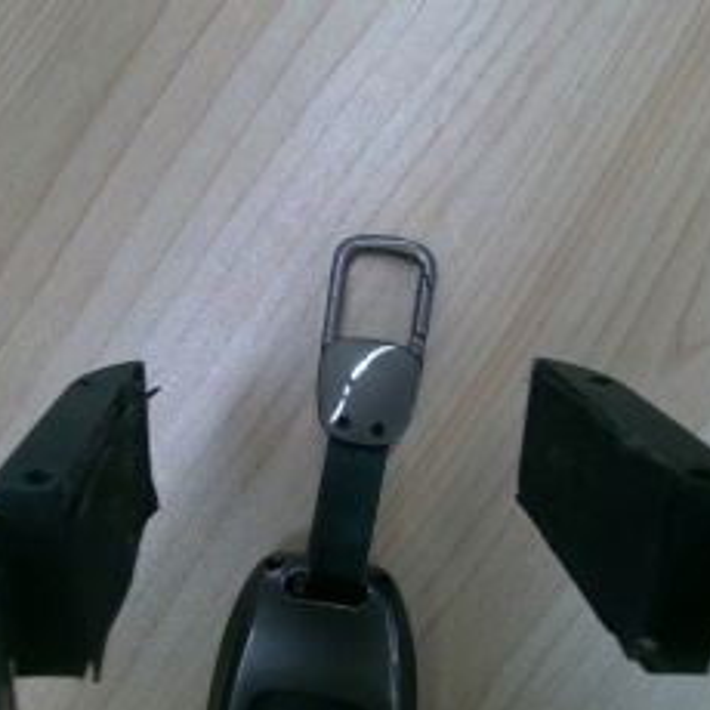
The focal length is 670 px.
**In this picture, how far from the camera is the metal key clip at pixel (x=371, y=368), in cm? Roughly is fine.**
13 cm.

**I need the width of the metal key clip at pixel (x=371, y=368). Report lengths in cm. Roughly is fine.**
2 cm.

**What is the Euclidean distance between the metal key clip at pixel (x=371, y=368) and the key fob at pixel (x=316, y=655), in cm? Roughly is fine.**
6 cm.

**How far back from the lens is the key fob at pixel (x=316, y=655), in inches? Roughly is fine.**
5 in.

